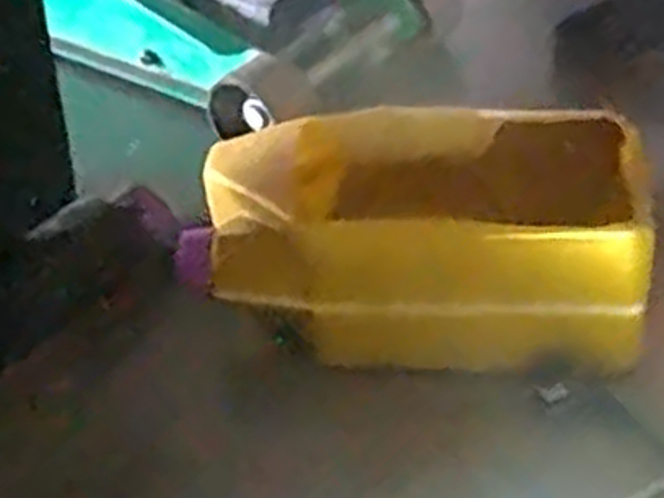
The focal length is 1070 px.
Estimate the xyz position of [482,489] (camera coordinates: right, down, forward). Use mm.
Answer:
(85, 135, 593)

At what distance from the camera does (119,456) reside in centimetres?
58.6

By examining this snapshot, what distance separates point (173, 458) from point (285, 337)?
4.26 inches

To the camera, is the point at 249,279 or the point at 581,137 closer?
the point at 249,279

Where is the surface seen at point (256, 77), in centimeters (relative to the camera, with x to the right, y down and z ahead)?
(-6.0, -13.7, 85.8)

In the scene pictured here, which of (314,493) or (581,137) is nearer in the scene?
(314,493)

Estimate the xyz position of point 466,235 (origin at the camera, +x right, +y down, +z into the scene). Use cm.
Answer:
(7.7, -0.8, 61.2)

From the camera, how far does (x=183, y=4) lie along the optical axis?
0.903 meters

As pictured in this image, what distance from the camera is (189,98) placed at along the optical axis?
3.070 ft

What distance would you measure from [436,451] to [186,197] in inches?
15.89

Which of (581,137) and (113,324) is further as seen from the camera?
(581,137)

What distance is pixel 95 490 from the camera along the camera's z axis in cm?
57.5

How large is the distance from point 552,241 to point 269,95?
0.326 metres

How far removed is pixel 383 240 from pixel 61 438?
21.1cm

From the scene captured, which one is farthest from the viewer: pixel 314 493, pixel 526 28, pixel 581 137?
pixel 526 28

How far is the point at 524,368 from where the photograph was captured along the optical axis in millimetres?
649

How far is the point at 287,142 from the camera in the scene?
72.8 cm

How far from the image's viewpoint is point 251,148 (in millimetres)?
736

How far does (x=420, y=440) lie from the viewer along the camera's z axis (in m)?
0.621

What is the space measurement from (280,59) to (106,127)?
174mm

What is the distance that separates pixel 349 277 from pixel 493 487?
0.148 m

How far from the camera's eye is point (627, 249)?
1.967 feet

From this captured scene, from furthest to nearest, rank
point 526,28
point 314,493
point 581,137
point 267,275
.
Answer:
point 526,28 > point 581,137 > point 267,275 > point 314,493
